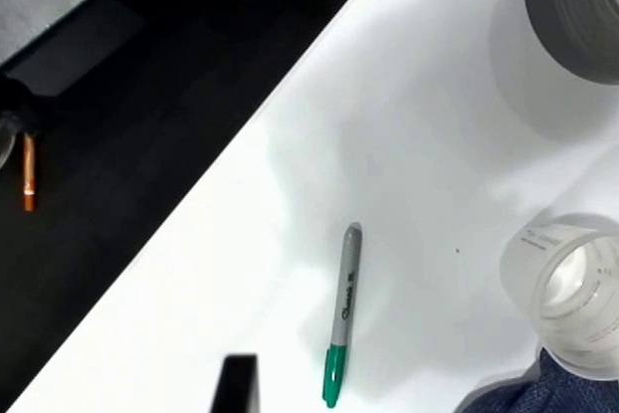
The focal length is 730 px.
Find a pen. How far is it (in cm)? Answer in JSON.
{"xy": [341, 316], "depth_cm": 52.7}
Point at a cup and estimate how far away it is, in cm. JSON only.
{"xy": [592, 296], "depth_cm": 51.9}
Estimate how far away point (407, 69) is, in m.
0.49
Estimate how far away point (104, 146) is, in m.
1.20
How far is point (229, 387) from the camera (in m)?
0.14
